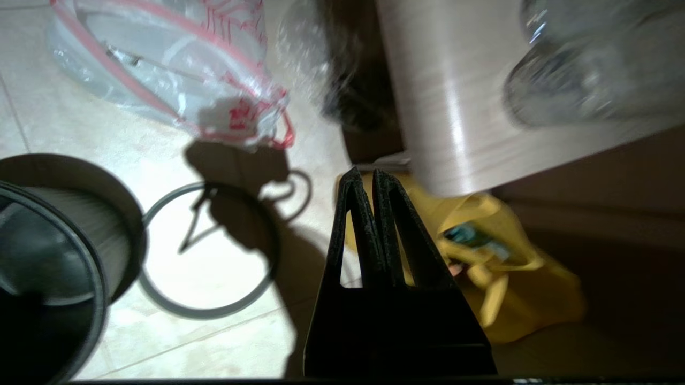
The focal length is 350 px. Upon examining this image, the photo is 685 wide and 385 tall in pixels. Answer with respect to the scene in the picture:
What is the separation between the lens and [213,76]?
0.493 metres

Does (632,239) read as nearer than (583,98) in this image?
No

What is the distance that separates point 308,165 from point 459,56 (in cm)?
41.7

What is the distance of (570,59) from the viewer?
0.929 feet

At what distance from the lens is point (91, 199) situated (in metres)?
0.531

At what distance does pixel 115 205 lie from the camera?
58.5 centimetres

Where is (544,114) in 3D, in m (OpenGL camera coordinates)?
(0.190, 0.075, -0.318)

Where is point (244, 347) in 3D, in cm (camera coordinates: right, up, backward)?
(-19.1, -30.1, -68.0)

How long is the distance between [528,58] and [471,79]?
6.2cm

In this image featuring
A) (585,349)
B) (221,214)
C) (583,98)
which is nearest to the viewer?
(583,98)

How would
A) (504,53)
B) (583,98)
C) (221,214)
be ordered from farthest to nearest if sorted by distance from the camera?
1. (221,214)
2. (504,53)
3. (583,98)

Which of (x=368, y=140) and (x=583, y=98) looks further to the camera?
(x=368, y=140)

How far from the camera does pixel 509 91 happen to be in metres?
0.341

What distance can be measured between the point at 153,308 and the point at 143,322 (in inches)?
1.18

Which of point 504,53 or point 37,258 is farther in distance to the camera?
point 37,258

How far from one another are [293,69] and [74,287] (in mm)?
535

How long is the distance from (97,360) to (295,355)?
0.352 meters

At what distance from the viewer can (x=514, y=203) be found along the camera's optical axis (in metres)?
0.798

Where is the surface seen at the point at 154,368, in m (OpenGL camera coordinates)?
(-0.341, -0.316, -0.625)

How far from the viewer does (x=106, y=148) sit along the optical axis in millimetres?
572

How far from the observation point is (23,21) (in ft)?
1.719

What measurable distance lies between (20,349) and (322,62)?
0.633 m

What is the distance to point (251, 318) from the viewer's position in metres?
0.679
